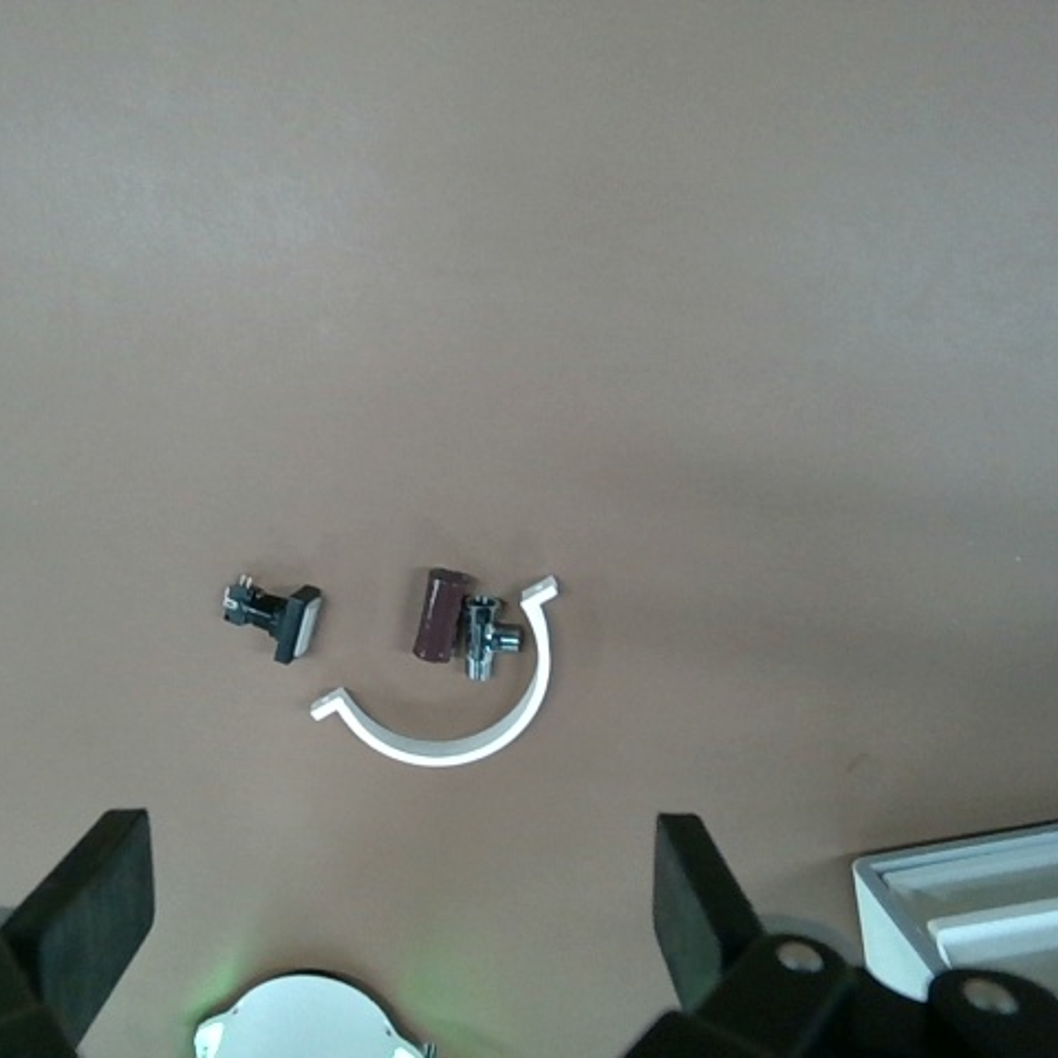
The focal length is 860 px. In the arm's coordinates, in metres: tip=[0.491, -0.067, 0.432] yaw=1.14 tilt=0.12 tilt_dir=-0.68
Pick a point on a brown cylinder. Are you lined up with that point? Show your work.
Brown cylinder: at (444, 616)
Going straight down, the gripper lands at: (461, 497)
Offset right in the image ≈ -0.013 m
Offset up in the image ≈ -0.080 m
Image right, in the arm's axes = (cos(yaw), sin(yaw)) = (cos(1.14), sin(1.14)) = (0.418, 0.909)
Image up, in the arm's axes = (-sin(yaw), cos(yaw)) = (-0.909, 0.418)
Move = offset right × image right + offset up × image up = -0.013 × (0.418, 0.909) + (-0.080) × (-0.909, 0.418) = (0.067, -0.045) m
Target = tip + move = (0.491, -0.067) + (0.067, -0.045) = (0.558, -0.112) m
Distance to move = √(0.067² + (-0.045)²) = 0.081 m
Lined up (within 0.02 m)? 0.081 ≥ 0.02, so no
